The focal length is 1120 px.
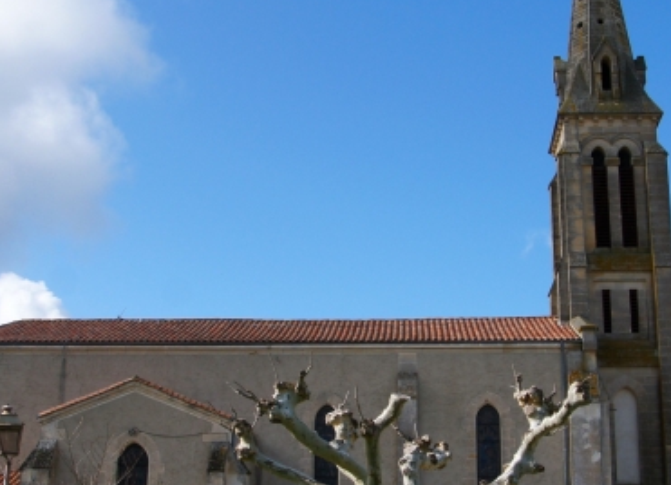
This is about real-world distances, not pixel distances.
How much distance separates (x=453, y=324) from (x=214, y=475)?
35.0 ft

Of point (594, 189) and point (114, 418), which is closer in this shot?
point (114, 418)

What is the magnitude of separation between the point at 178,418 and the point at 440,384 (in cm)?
850

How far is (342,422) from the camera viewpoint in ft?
64.1

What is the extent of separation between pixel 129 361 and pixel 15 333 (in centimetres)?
425

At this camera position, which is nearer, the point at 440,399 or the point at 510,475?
the point at 510,475

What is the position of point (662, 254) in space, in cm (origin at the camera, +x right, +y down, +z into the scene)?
(1126, 41, 3838)

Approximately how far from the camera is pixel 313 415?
114ft

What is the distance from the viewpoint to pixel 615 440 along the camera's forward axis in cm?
3631

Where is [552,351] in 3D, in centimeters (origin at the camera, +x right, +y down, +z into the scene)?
(673, 340, 3458)

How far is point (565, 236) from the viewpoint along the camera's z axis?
3945 centimetres

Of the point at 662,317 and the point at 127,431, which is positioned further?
the point at 662,317

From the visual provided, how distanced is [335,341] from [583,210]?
1075 cm

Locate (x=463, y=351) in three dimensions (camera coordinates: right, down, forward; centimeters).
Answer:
(399, 341, 3461)

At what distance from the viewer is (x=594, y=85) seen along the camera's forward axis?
41269mm

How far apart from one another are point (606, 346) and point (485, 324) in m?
4.25

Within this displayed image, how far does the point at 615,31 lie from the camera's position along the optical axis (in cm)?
4206

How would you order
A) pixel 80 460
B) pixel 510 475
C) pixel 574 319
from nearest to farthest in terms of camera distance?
pixel 510 475, pixel 80 460, pixel 574 319

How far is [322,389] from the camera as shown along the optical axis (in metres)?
34.6

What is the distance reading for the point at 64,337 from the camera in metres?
35.7

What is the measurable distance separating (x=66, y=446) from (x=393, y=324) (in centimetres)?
1177

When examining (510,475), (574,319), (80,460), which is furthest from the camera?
(574,319)

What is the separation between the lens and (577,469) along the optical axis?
33.2 meters
